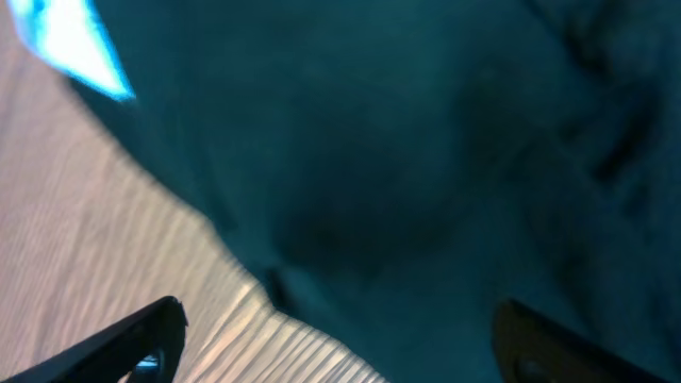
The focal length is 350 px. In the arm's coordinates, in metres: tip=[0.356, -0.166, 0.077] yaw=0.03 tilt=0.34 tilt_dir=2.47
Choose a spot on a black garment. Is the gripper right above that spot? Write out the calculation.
Black garment: at (417, 147)
Where the gripper would land: (376, 235)
Gap right in the picture: about 0.016 m
Gap up in the picture: about 0.042 m
Picture right, in the arm's axes = (cos(yaw), sin(yaw)) = (cos(0.03), sin(0.03)) = (1.000, 0.030)
Picture up, in the arm's axes = (-sin(yaw), cos(yaw)) = (-0.030, 1.000)
Move = gap right * picture right + gap up * picture up = 0.016 * (1.000, 0.030) + 0.042 * (-0.030, 1.000) = (0.015, 0.042) m
New position = tip + move = (0.356, -0.166) + (0.015, 0.042) = (0.371, -0.124) m
Distance to move = sqrt(0.015^2 + 0.042^2) = 0.045 m
Lined up (within 0.02 m)? 0.045 >= 0.02, so no
